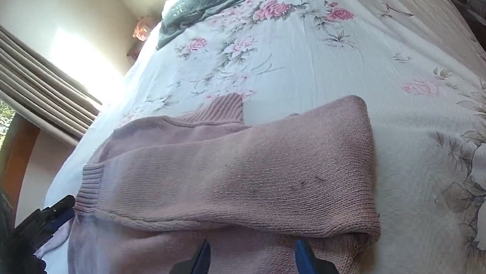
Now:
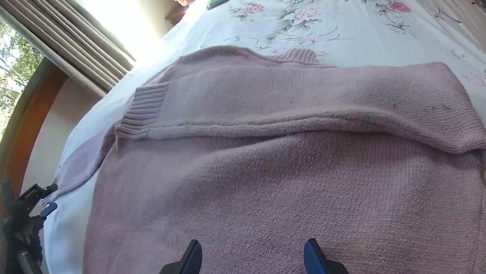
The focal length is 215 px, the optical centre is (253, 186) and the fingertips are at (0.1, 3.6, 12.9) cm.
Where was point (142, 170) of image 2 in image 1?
[95, 245]
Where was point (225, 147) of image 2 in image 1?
[137, 236]
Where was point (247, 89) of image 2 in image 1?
[149, 177]
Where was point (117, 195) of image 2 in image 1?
[83, 265]
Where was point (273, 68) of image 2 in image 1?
[174, 145]
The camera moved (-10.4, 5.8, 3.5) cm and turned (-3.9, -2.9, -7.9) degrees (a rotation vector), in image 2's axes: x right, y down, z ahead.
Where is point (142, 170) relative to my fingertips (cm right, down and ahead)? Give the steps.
Same point in image 1: (95, 245)
Lens distortion: too large to triangulate
Depth ≈ 23.9 cm
Right of the camera ≈ -13.6 cm
Down from the camera ≈ -2.0 cm
Offset = (right, down, depth) - fingertips = (-13.6, -2.0, 23.9) - (0.1, 3.6, 12.9) = (-13.7, -5.6, 11.0) cm
Between the fingers? no
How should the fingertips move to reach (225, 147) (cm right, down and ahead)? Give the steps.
Same point in image 1: (137, 236)
Lens distortion: too large to triangulate
Depth ≈ 18.4 cm
Right of the camera = (x - centre x) × depth / focal length = (225 - 253) × 18.4 / 215 = -2.4 cm
Down from the camera = (y - centre y) × depth / focal length = (147 - 186) × 18.4 / 215 = -3.3 cm
Offset = (right, down, depth) - fingertips = (-2.4, -3.3, 18.4) - (0.1, 3.6, 12.9) = (-2.5, -6.9, 5.5) cm
Between the fingers? no
